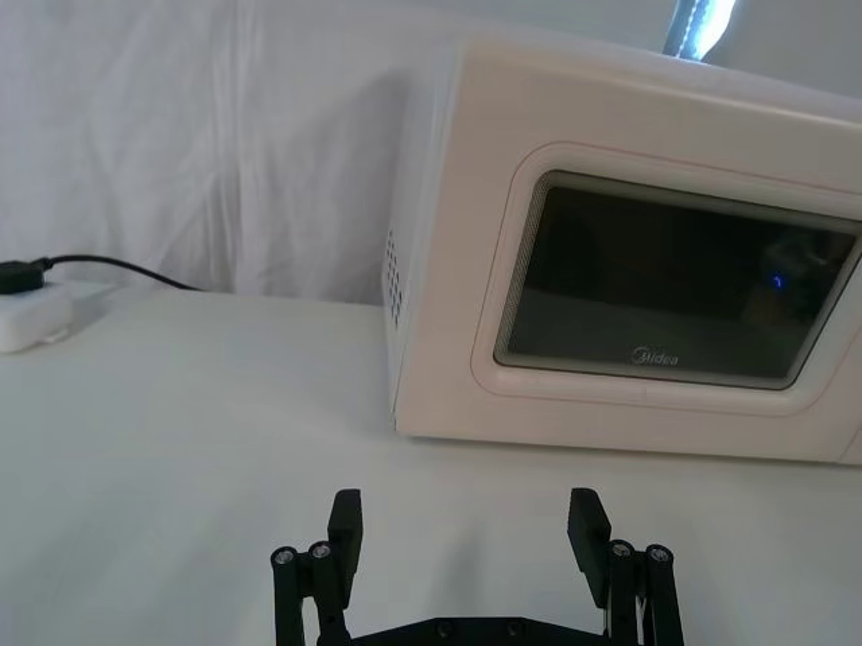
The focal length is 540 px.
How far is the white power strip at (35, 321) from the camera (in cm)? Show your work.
True size ≈ 3.9 cm
Edge pixels: (28, 293), (40, 342)
Size in pixels = sqrt((40 - 28)^2 + (342 - 293)^2) = 50 px
Distance from the camera = focal length * true size / size in pixels = 540 * 3.9 / 50 = 42.1 cm
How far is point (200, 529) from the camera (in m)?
0.28
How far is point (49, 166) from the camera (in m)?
0.53
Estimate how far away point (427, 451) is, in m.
0.36
